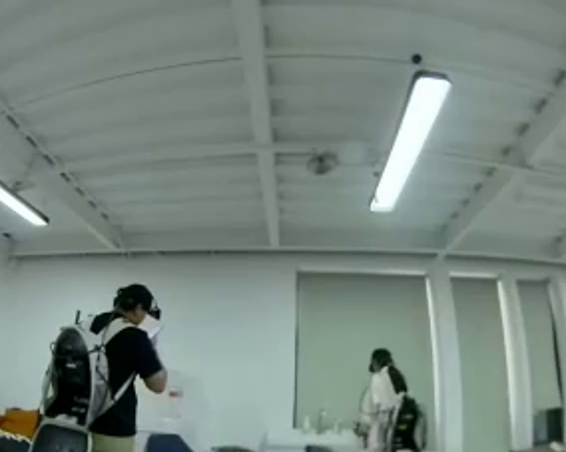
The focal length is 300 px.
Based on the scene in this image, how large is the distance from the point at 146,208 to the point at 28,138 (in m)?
1.242

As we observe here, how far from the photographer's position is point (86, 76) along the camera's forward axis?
1631mm

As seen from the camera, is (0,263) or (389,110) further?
(0,263)

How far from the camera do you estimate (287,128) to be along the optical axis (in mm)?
2112

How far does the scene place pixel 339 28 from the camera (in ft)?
4.982

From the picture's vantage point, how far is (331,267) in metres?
3.332

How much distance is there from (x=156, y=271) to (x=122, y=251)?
1.501 ft

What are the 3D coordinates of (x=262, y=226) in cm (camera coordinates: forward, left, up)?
(321.6, 21.8, 0.4)

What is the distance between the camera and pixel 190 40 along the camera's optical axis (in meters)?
1.546

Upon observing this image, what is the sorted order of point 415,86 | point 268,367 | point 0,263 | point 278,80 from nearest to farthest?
point 415,86, point 278,80, point 268,367, point 0,263

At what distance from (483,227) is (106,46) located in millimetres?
3628

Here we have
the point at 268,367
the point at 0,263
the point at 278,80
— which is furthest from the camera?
the point at 0,263

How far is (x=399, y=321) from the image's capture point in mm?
3067

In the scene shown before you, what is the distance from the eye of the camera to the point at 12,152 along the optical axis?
1.824 m

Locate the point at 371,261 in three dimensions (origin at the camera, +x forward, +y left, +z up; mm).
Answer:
(3369, -1007, -384)

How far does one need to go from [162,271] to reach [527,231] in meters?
4.218

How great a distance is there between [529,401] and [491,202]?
7.262 ft

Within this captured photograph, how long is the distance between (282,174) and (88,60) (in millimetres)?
1581

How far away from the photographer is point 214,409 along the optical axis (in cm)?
248.1

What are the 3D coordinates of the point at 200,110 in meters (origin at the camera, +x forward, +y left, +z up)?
(1.960, 0.527, 0.775)

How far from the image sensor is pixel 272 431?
7.874 feet

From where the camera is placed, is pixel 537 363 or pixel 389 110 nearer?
pixel 389 110

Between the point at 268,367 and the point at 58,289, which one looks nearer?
the point at 268,367
